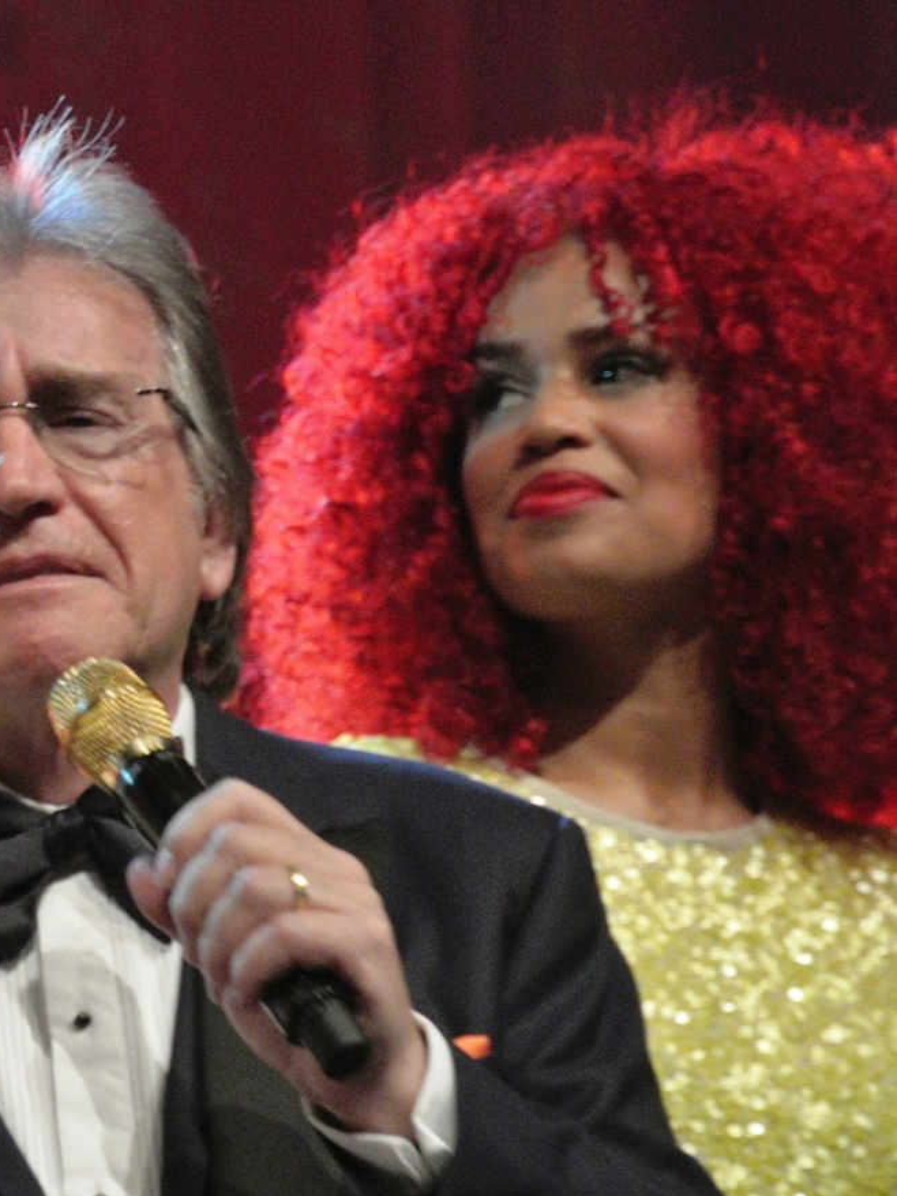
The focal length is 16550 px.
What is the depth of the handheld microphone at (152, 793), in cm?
720.0
